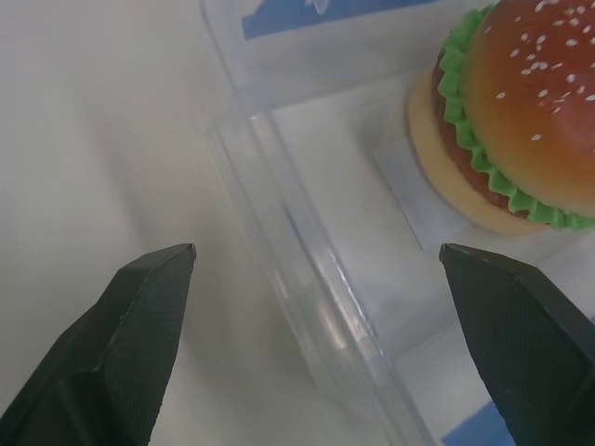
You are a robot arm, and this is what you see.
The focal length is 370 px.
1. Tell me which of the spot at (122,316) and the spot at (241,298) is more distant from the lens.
The farther one is the spot at (241,298).
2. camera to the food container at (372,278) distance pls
Roughly 15.1 cm.
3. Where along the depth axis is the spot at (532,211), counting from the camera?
It's roughly 14.7 cm from the lens.
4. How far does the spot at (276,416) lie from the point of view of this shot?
I'd estimate 13.0 cm.
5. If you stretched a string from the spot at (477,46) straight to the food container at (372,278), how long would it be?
That's roughly 10.3 cm.
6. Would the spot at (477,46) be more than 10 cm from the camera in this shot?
Yes.
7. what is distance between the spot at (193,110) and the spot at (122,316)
My estimate is 11.0 cm.
